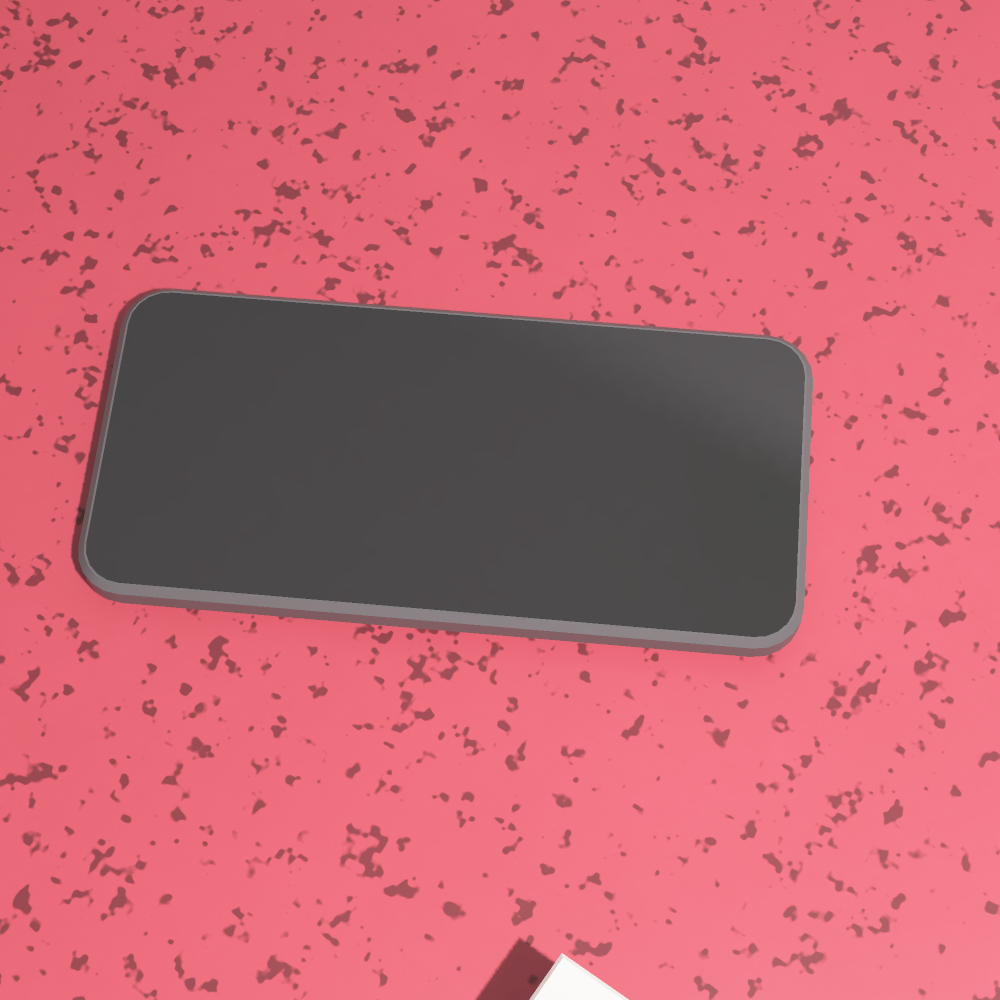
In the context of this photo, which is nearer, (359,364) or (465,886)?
(465,886)

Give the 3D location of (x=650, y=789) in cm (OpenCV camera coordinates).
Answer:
(3.1, 5.9, 43.6)

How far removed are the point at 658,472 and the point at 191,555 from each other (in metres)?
0.101

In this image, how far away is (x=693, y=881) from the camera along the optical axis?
0.428 meters

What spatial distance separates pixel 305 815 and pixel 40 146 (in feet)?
0.581

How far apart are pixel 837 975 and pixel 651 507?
0.104 m

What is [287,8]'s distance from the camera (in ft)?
1.701

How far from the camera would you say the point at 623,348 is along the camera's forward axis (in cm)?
46.9

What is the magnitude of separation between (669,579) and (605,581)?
13mm

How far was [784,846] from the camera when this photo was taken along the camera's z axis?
430 millimetres

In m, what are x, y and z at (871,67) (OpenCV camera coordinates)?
(0.089, -0.104, 0.510)

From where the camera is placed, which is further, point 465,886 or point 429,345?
point 429,345

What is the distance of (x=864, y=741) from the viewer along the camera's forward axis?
0.439 metres

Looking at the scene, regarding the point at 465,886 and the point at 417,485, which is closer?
the point at 465,886

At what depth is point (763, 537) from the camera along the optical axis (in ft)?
1.476

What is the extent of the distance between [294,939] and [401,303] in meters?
0.147

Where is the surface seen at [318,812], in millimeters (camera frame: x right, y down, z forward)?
(-37, 64, 434)

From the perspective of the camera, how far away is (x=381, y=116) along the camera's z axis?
50.5cm

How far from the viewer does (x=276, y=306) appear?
474 millimetres

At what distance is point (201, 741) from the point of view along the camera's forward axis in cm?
44.1

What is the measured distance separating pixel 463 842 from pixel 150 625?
82 millimetres
